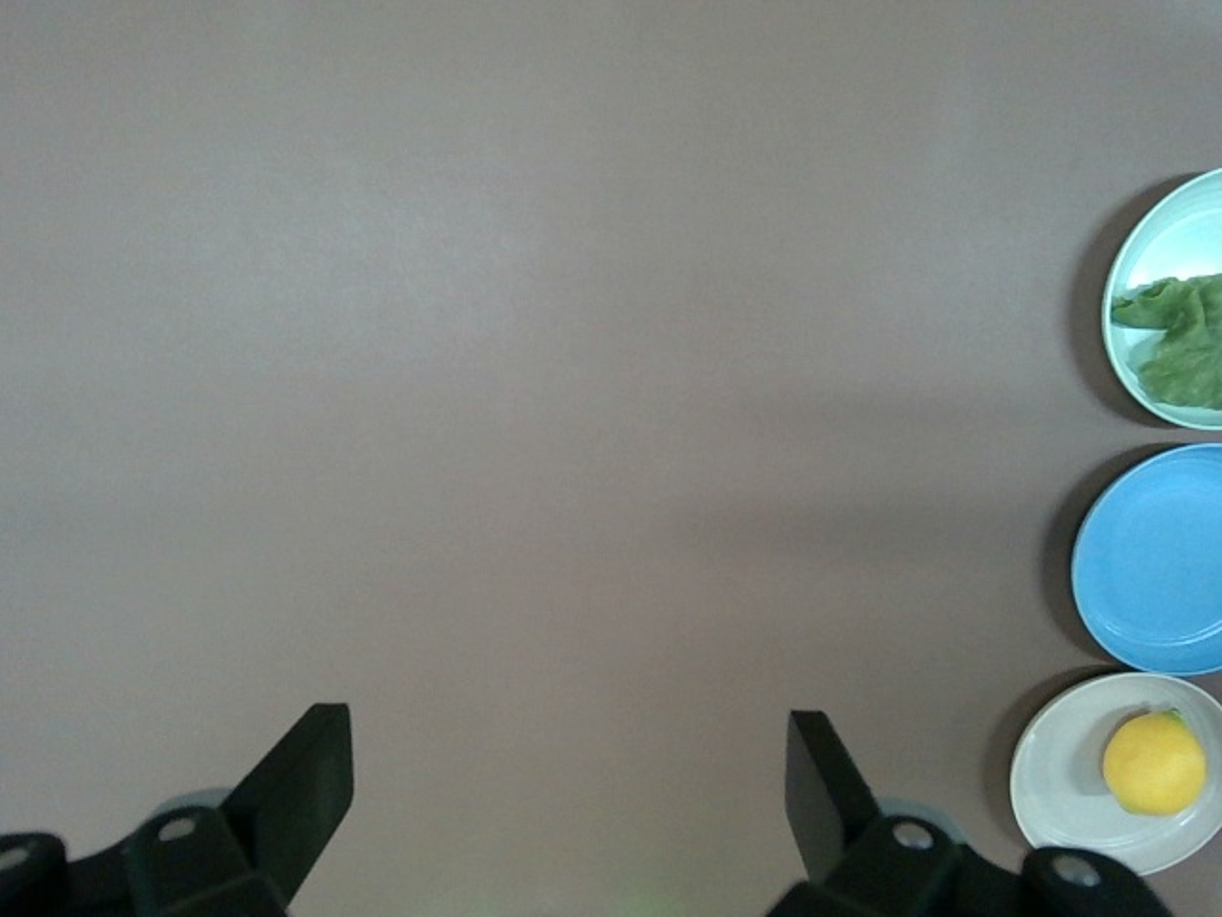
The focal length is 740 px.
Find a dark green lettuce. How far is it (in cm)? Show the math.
Location: (1180, 377)
Edge pixels: (1166, 279), (1166, 402)
Span in pixels = 402 − 279 = 123 px
True span ≈ 9.5 cm
Distance = focal length × true span / span in pixels = 740 × 9.5 / 123 = 57.2 cm
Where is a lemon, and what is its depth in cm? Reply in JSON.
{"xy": [1152, 755], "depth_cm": 60.0}
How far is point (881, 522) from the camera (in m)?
0.617
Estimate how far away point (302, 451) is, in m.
0.610
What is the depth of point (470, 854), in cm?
67.9
